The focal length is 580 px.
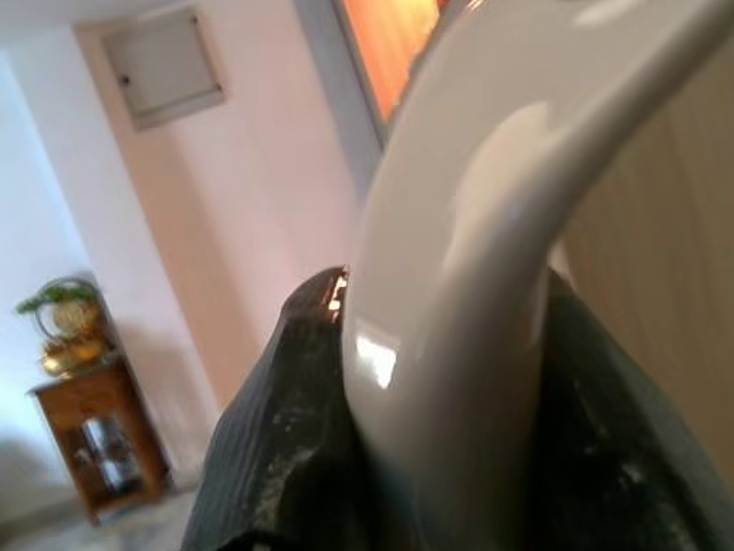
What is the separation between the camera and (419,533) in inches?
2.51

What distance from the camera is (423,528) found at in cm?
6.4

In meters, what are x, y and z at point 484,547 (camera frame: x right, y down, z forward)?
(0.013, 0.031, 0.065)

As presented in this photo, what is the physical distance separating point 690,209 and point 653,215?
0.178ft

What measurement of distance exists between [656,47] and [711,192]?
885 millimetres

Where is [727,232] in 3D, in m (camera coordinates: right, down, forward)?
(0.523, -0.063, 0.827)

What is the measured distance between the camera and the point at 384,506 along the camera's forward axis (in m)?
0.064

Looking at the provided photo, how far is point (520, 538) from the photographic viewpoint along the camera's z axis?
67 mm

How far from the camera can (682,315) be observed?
84.1 cm

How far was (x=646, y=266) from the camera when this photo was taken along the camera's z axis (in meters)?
0.828

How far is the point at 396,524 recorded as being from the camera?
0.064 m

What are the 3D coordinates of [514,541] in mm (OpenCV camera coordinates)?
(17, 31, 66)

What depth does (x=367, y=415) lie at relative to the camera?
0.205 ft

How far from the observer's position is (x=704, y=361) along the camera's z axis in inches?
33.61
